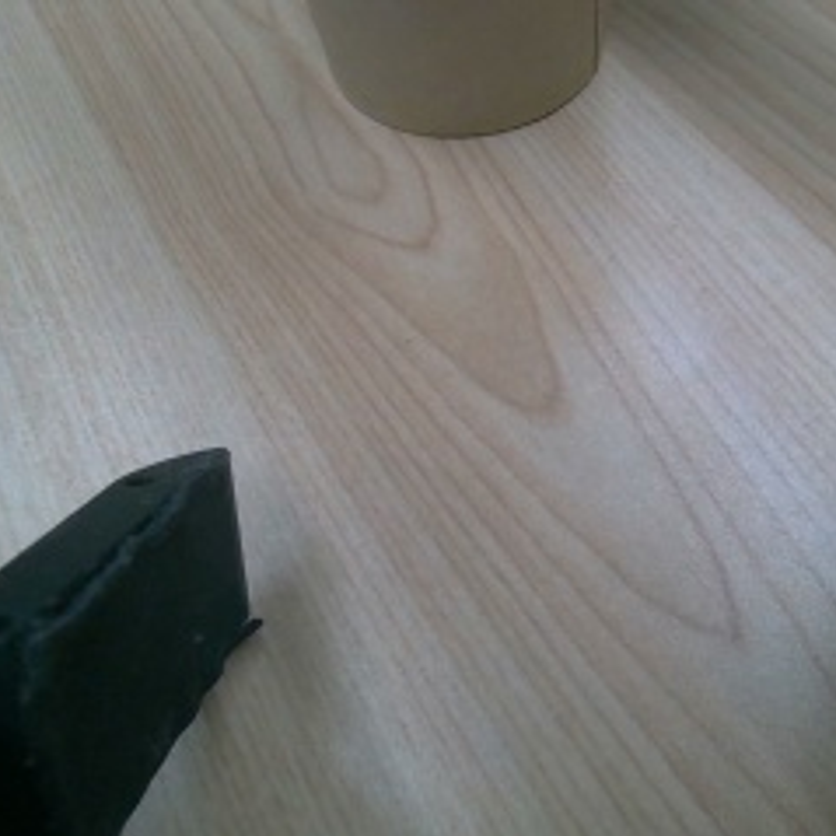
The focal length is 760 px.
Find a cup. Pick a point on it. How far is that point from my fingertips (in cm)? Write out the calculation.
Where the fingertips would meet: at (587, 463), depth ≈ 11.2 cm
Cup: at (452, 68), depth ≈ 12.3 cm
Forward = object depth - fingertip depth = 12.3 - 11.2 = 1.1 cm
Right of the fingertips ≈ -2.1 cm
Down from the fingertips ≈ -6.4 cm
Distance = √(forward² + right² + down²) = √(1.1² + (-2.1)² + (-6.4)²) = 6.8 cm
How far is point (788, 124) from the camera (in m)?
0.138
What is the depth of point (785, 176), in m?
0.132
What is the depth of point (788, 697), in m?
0.092
